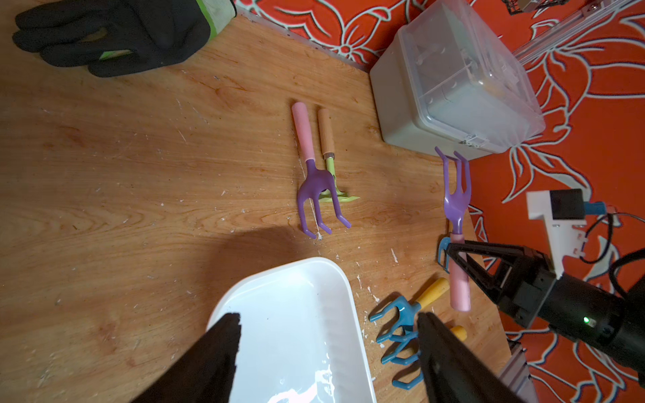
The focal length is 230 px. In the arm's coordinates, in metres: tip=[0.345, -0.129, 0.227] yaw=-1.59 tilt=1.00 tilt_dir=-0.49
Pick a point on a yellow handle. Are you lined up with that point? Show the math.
Yellow handle: pixel (440, 286)
Going straight down, the gripper lands at: (219, 304)
Offset right in the picture ~ 0.410 m
Offset up in the picture ~ 0.021 m
Picture right, in the arm's axes = (cos(yaw), sin(yaw)) = (cos(-1.59), sin(-1.59)) = (-0.019, -1.000)
Picture up, in the arm's axes = (-sin(yaw), cos(yaw)) = (1.000, -0.019)
Move = offset right * picture right + offset up * picture up = 0.410 * (-0.019, -1.000) + 0.021 * (1.000, -0.019) = (0.013, -0.410) m
Target = tip + move = (0.345, -0.129) + (0.013, -0.410) = (0.358, -0.539) m
Distance to move = sqrt(0.013**2 + (-0.410)**2) = 0.410 m
Lined up (within 0.02 m)? 0.410 >= 0.02, so no
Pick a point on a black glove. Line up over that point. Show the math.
Black glove: pixel (144, 34)
Going straight down, the gripper lands at: (219, 304)
Offset right in the picture ~ -0.133 m
Offset up in the picture ~ 0.278 m
Picture right, in the arm's axes = (cos(yaw), sin(yaw)) = (cos(-1.59), sin(-1.59)) = (-0.019, -1.000)
Picture up, in the arm's axes = (-sin(yaw), cos(yaw)) = (1.000, -0.019)
Move = offset right * picture right + offset up * picture up = -0.133 * (-0.019, -1.000) + 0.278 * (1.000, -0.019) = (0.281, 0.128) m
Target = tip + move = (0.345, -0.129) + (0.281, 0.128) = (0.626, -0.001) m
Distance to move = sqrt(0.281**2 + 0.128**2) = 0.309 m
Lined up before moving (within 0.02 m)? 0.309 >= 0.02, so no
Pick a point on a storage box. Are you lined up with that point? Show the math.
Storage box: pixel (455, 97)
Going straight down, the gripper lands at: (219, 304)
Offset right in the picture ~ 0.301 m
Offset up in the picture ~ 0.307 m
Picture right, in the arm's axes = (cos(yaw), sin(yaw)) = (cos(-1.59), sin(-1.59)) = (-0.019, -1.000)
Picture up, in the arm's axes = (-sin(yaw), cos(yaw)) = (1.000, -0.019)
Move = offset right * picture right + offset up * picture up = 0.301 * (-0.019, -1.000) + 0.307 * (1.000, -0.019) = (0.301, -0.307) m
Target = tip + move = (0.345, -0.129) + (0.301, -0.307) = (0.646, -0.436) m
Distance to move = sqrt(0.301**2 + (-0.307)**2) = 0.430 m
Lined up (within 0.02 m)? 0.430 >= 0.02, so no
